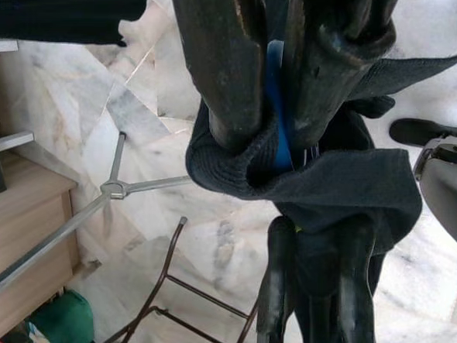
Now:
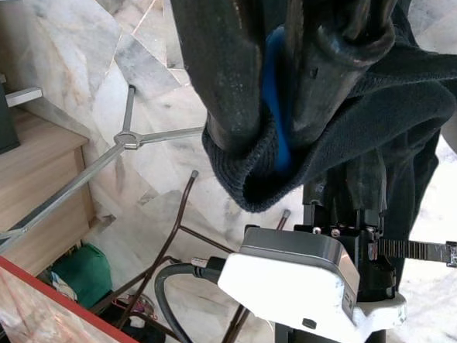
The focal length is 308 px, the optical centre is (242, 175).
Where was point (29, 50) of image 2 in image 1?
[23, 97]
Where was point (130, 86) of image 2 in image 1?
[121, 133]
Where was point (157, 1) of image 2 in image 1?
[149, 56]
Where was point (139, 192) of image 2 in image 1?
[127, 237]
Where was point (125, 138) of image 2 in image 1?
[112, 187]
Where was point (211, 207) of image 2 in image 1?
[200, 254]
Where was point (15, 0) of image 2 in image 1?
[14, 51]
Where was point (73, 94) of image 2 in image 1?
[65, 139]
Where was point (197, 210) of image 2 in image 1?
[185, 257]
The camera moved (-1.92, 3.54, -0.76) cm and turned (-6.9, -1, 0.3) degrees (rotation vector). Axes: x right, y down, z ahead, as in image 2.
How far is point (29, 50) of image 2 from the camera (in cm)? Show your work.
Same point in image 1: (23, 97)
Lens distortion: small
With the camera's turn undone = (23, 97) rotated by (6.9, 1, -0.3) degrees = (22, 59)
Shift in y = 59 − 50 = 9 px, too small to triangulate
Estimated depth ≈ 113.9 cm
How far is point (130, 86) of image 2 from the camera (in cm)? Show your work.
Same point in image 1: (121, 133)
Lens distortion: small
With the camera's turn undone = (121, 133) rotated by (6.9, 1, -0.3) degrees = (124, 95)
Shift in y = 95 − 86 = 9 px, too small to triangulate
Estimated depth ≈ 106.3 cm
